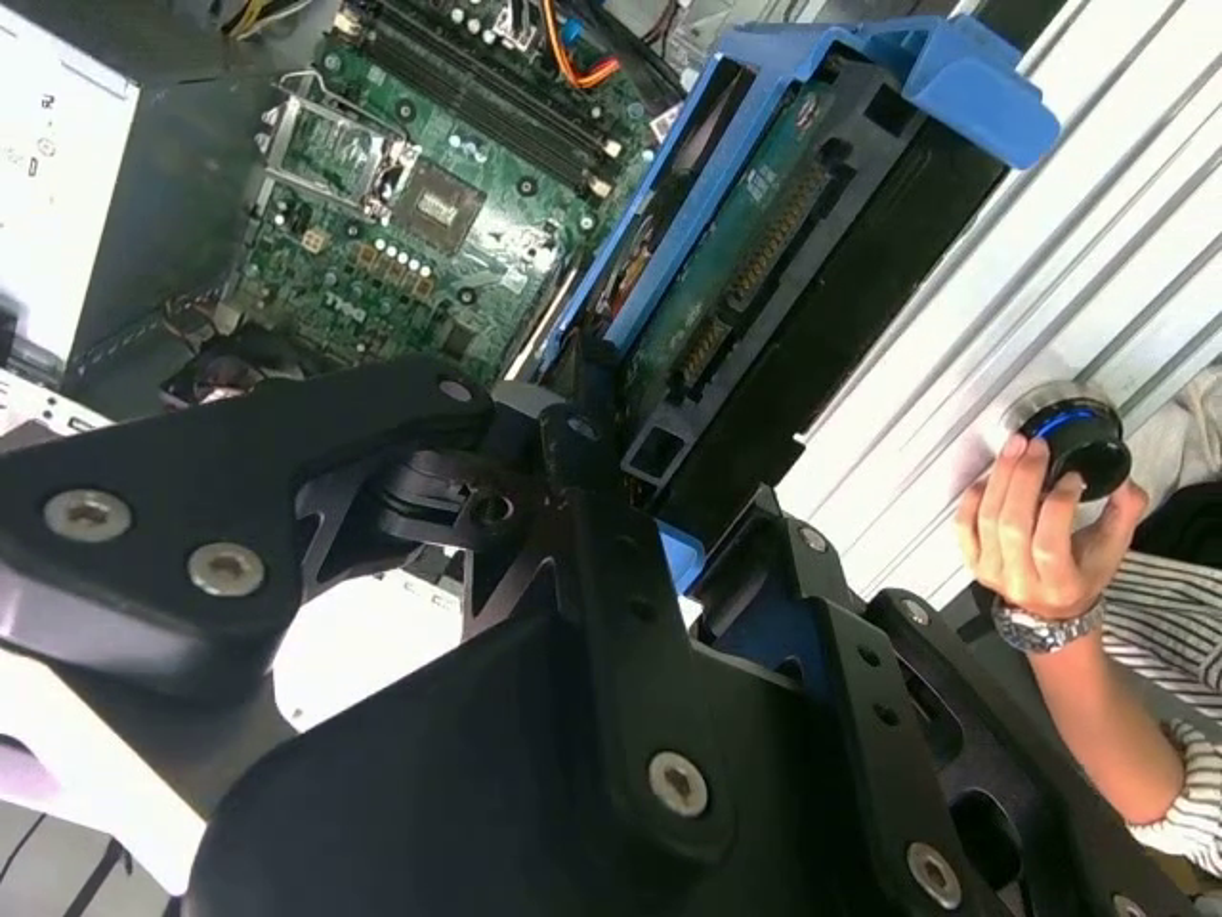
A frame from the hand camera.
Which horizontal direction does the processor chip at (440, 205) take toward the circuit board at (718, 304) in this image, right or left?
Right
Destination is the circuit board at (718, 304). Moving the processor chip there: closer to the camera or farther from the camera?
Closer
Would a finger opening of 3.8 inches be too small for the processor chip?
No
